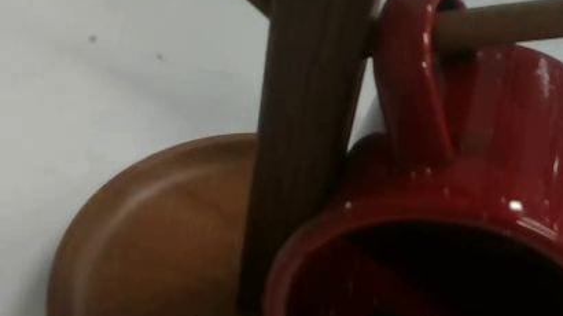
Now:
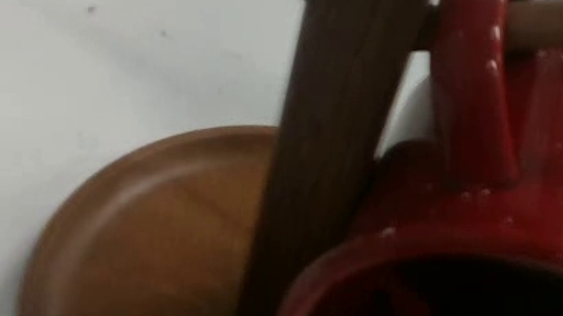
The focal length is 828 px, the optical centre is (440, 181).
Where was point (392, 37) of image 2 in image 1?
[340, 46]
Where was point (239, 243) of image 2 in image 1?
[237, 237]
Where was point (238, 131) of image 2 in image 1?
[231, 138]
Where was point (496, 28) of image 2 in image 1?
[425, 34]
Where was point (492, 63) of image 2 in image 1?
[423, 64]
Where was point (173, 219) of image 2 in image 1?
[178, 218]
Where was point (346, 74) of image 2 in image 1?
[308, 79]
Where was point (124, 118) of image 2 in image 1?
[129, 134]
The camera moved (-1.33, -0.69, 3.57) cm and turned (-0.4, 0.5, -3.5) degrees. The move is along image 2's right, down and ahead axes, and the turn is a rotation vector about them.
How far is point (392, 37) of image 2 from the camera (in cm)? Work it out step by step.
In image 1: (340, 46)
Lens distortion: small
Without the rotation = (340, 46) rotated by (0.4, -0.5, 3.5) degrees = (341, 34)
Shift in x = 341 - 392 = -51 px
Pixels from centre = 341 - 440 = -99 px
Depth = (focal length * move right - pixels from centre * move ahead) / shift = (828 * (-1.33) - (-99) * 3.57) / (-51) = (-1101.24 - (-353.43)) / (-51) = -747.81 / (-51) = 14.7 cm
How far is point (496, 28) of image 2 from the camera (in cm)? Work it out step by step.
In image 1: (425, 34)
Lens distortion: small
Without the rotation = (425, 34) rotated by (0.4, -0.5, 3.5) degrees = (427, 27)
Shift in x = 427 - 496 = -69 px
Pixels from centre = 427 - 440 = -13 px
Depth = (focal length * move right - pixels from centre * move ahead) / shift = (828 * (-1.33) - (-13) * 3.57) / (-69) = (-1101.24 - (-46.41)) / (-69) = -1054.83 / (-69) = 15.3 cm
